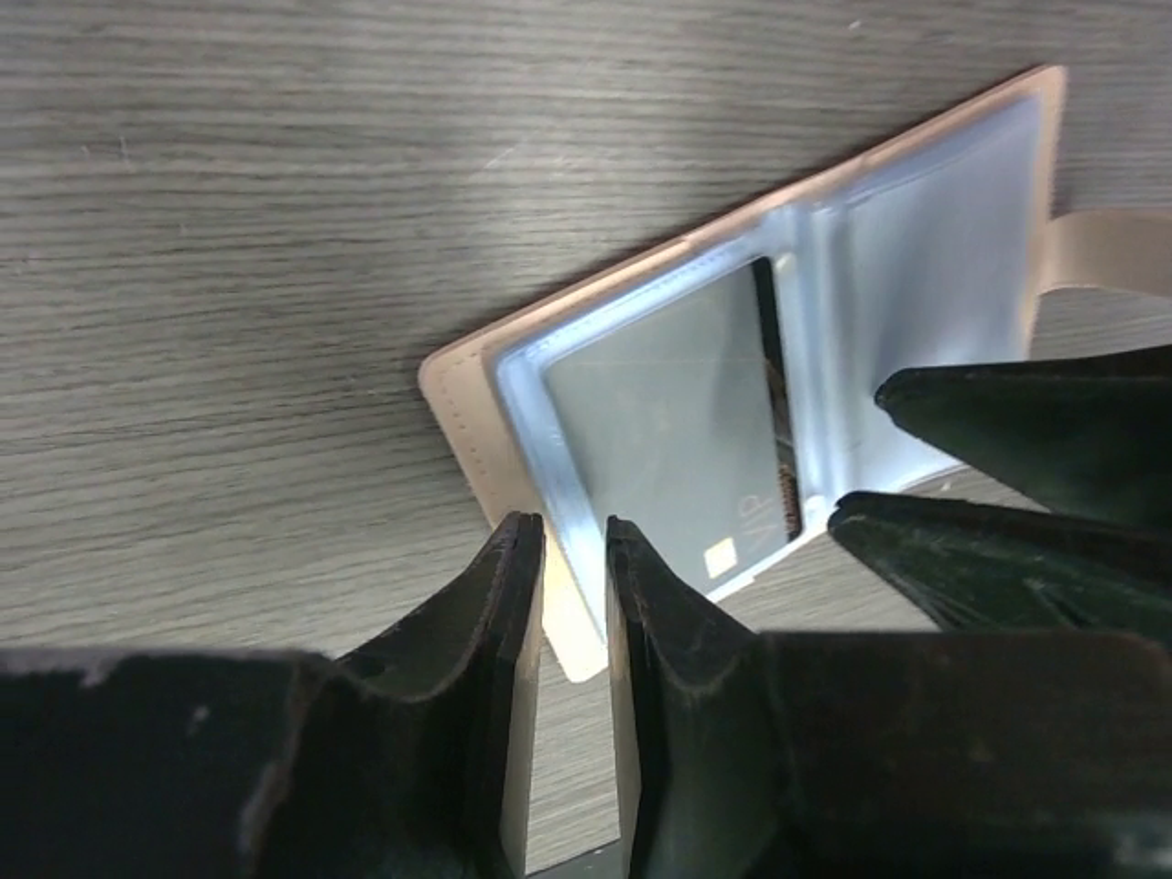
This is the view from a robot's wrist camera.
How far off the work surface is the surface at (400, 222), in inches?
Its height is 0.0 inches.
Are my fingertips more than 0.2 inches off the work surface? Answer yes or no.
Yes.
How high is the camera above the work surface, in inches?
It's 4.9 inches up.
